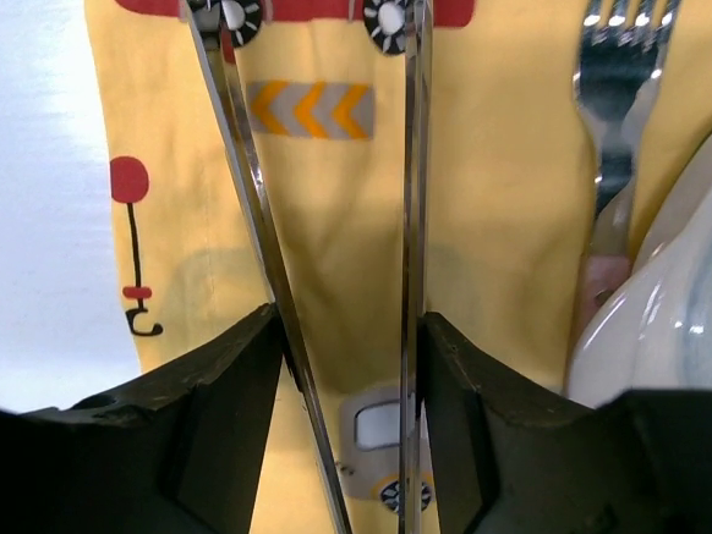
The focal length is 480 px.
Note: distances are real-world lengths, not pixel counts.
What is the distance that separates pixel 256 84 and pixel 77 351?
0.350 ft

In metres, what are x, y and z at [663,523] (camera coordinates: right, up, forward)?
(0.020, -0.017, 0.031)

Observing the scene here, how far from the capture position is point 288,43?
0.427 feet

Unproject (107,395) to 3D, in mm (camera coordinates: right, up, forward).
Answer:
(-41, -21, 80)

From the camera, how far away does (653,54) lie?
12.7cm

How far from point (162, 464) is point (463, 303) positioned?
0.10m

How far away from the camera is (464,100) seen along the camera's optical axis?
5.22 inches

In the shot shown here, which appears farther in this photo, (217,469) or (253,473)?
(253,473)

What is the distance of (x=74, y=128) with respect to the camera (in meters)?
0.14

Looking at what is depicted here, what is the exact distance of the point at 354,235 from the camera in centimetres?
14.5

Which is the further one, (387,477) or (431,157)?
(387,477)

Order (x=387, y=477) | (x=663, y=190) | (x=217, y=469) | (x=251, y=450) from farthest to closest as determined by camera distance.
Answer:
(x=387, y=477) → (x=663, y=190) → (x=251, y=450) → (x=217, y=469)

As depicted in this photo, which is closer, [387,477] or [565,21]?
[565,21]

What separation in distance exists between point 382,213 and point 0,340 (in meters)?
0.14

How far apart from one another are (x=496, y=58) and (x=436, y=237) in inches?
2.06

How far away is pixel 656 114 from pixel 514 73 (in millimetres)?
42

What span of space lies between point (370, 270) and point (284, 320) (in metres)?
0.03

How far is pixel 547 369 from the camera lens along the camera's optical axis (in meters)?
0.16

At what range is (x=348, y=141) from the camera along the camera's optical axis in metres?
0.14

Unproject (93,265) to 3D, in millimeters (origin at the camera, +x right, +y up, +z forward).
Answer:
(-83, 0, 153)

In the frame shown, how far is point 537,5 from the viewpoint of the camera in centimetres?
12.5

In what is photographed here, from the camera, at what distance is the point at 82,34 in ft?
0.43

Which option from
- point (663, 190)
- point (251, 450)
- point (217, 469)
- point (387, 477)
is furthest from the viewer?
point (387, 477)
